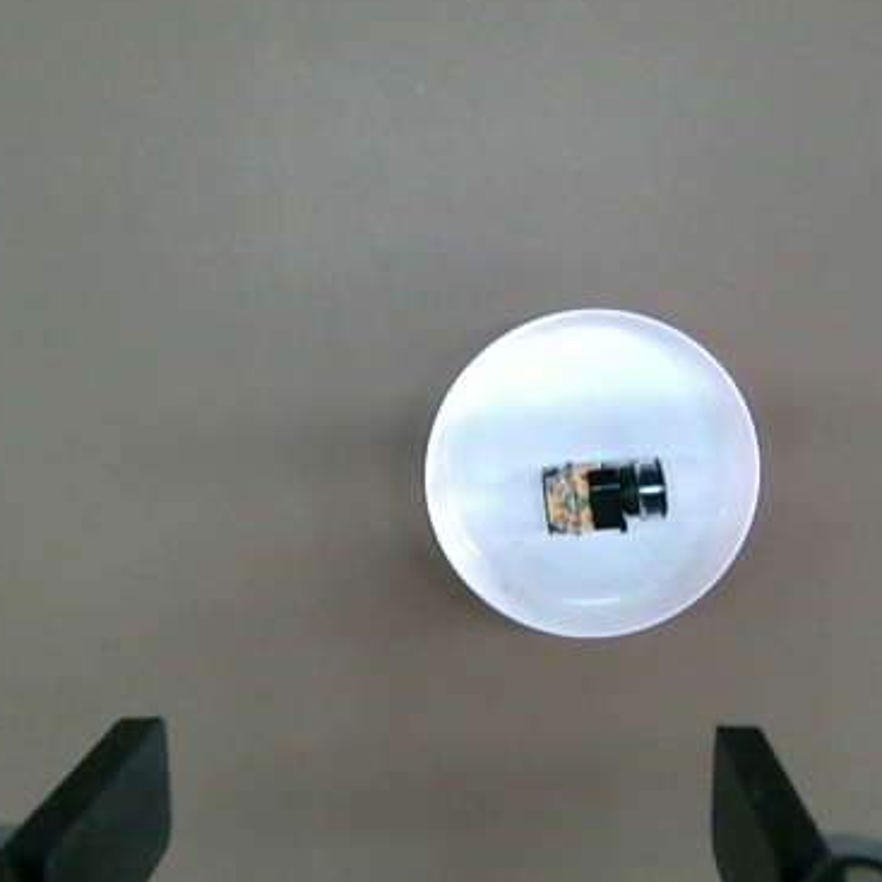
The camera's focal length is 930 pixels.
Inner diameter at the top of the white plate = 17.3 cm
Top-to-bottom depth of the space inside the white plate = 1.4 cm
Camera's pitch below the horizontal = 79 deg
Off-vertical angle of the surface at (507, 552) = 84 deg
